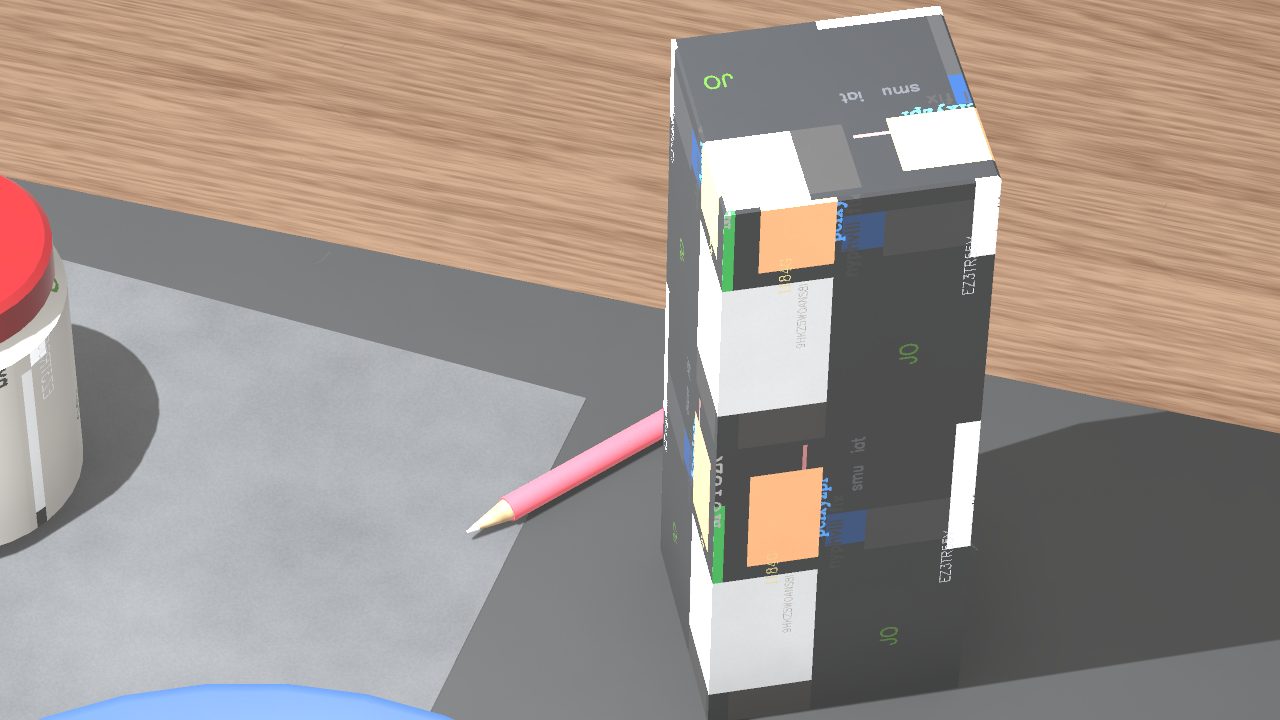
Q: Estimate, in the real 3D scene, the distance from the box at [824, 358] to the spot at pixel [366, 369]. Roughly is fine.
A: approx. 23 cm
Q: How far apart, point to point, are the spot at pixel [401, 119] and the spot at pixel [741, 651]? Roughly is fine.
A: approx. 125 cm
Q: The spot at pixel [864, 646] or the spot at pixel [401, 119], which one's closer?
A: the spot at pixel [864, 646]
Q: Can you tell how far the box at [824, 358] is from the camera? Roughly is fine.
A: approx. 137 cm
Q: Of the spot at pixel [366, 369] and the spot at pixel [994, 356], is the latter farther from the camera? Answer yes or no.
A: yes
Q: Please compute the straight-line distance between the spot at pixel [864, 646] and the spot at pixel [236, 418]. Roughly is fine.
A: approx. 21 cm
